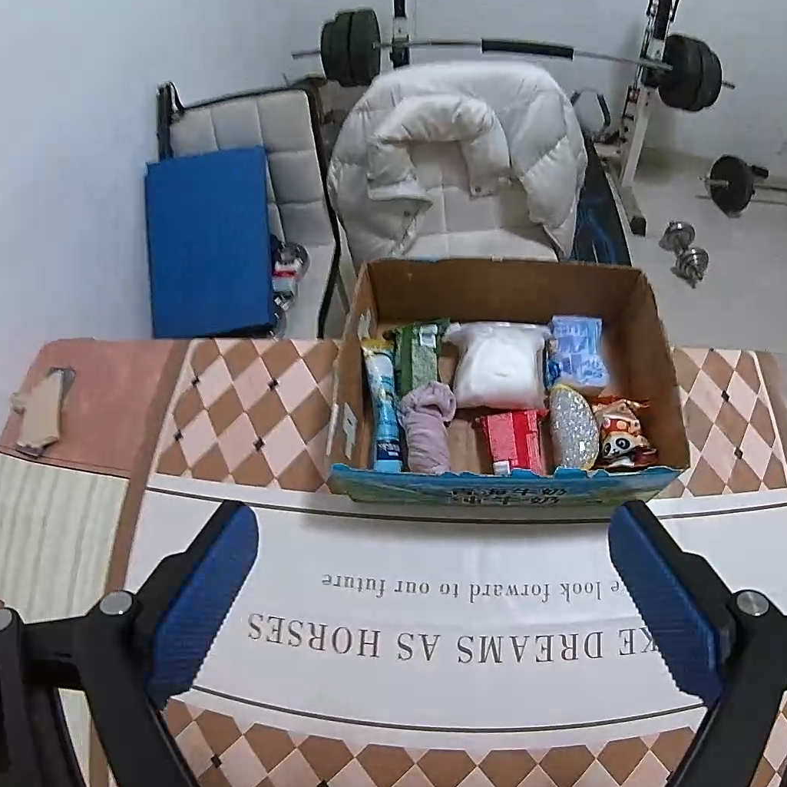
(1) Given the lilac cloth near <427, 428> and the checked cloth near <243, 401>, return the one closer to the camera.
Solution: The lilac cloth sits closer.
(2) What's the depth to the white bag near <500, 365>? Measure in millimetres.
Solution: That's 513 mm.
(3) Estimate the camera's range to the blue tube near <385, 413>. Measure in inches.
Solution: Roughly 19.6 in from the viewpoint.
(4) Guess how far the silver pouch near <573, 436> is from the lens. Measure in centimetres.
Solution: I'd estimate 47.9 cm.
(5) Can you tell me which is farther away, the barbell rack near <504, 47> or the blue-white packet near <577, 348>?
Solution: The barbell rack is deeper.
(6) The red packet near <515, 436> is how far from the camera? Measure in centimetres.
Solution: It's roughly 48.9 cm from the lens.
